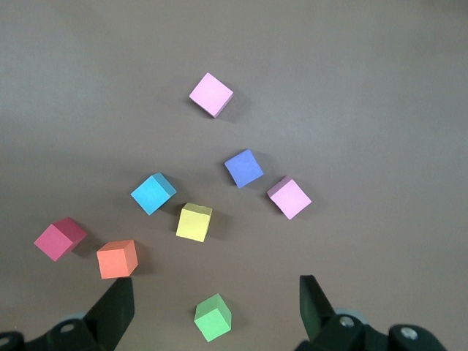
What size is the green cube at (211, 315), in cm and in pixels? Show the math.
Actual size ≈ 8.3 cm
Opposite edges: (203, 300), (222, 334)
Size in the image = √((222 − 203)² + (334 − 300)²) = 39 px
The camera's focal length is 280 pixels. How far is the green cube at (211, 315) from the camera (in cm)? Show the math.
Depth = focal length × actual size ÷ size in the image = 280 × 8.3 ÷ 39 = 59.6 cm
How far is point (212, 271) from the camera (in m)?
0.657
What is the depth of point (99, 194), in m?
0.637
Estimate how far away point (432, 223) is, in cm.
63.5
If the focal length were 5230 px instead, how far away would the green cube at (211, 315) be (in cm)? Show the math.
Depth = focal length × actual size ÷ size in the image = 5230 × 8.3 ÷ 39 = 1113.1 cm
